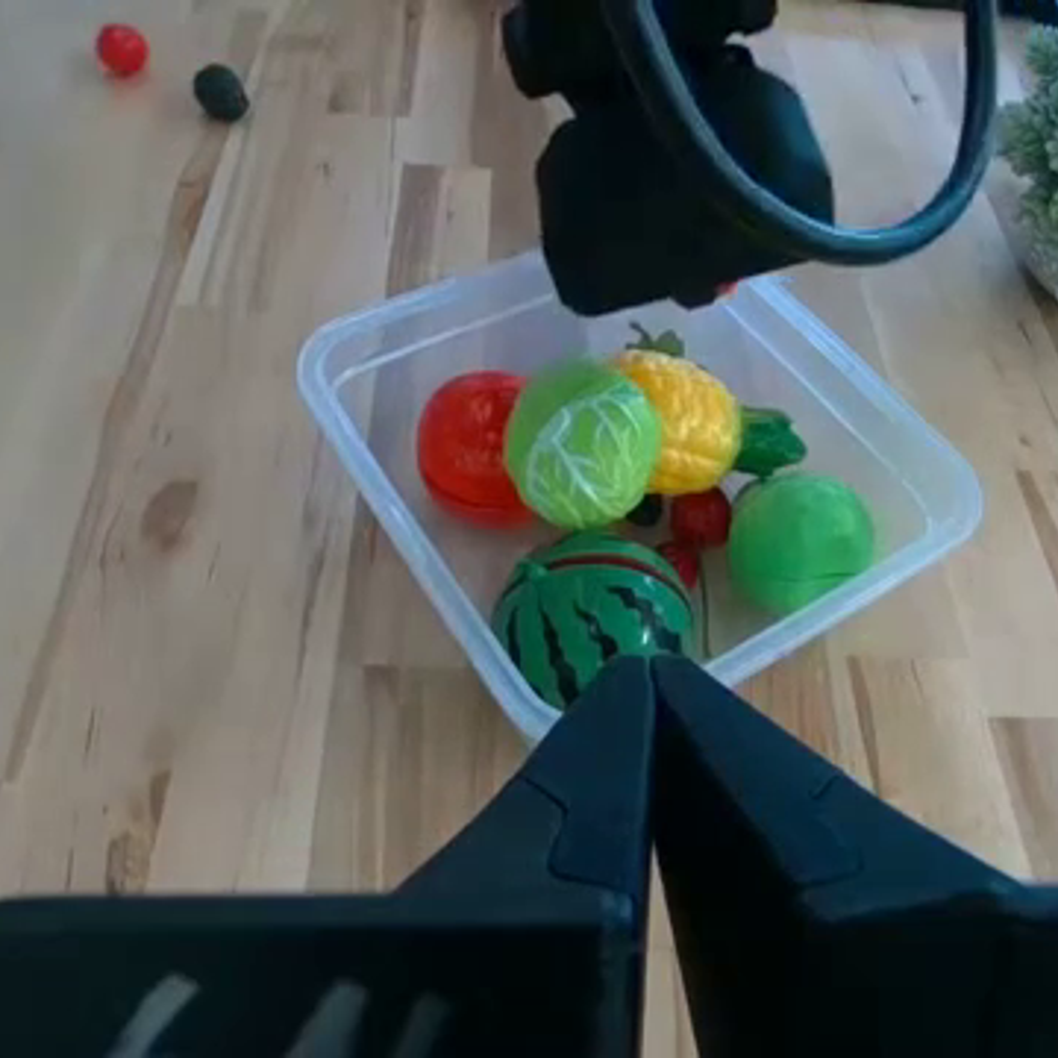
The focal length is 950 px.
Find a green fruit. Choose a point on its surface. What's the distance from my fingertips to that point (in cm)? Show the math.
Where the fingertips would meet: pixel (648, 697), depth ≈ 10.9 cm
Green fruit: pixel (586, 424), depth ≈ 28.5 cm
Ahead = object depth - fingertip depth = 28.5 - 10.9 = 17.6 cm
Right of the fingertips ≈ -0.2 cm
Down from the fingertips ≈ -5.1 cm
Distance = sqrt(ahead^2 + right^2 + down^2) = sqrt(17.6^2 + (-0.2)^2 + (-5.1)^2) = 18.3 cm
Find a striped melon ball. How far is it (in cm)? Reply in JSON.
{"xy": [592, 603], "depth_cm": 27.5}
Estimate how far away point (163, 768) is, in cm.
30.1
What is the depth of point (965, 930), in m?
0.038
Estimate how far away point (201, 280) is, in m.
0.440
